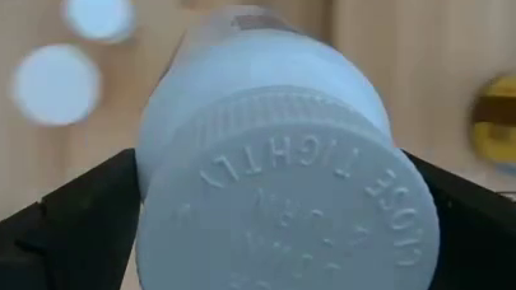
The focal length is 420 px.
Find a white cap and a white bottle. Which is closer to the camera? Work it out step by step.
White cap: at (56, 79), depth ~ 22.9 cm
White bottle: at (288, 233), depth ~ 6.5 cm
Comparison: 6.5 < 22.9
Closer to the camera: white bottle
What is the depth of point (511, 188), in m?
0.303
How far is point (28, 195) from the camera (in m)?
0.293
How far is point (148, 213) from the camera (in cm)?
6.4
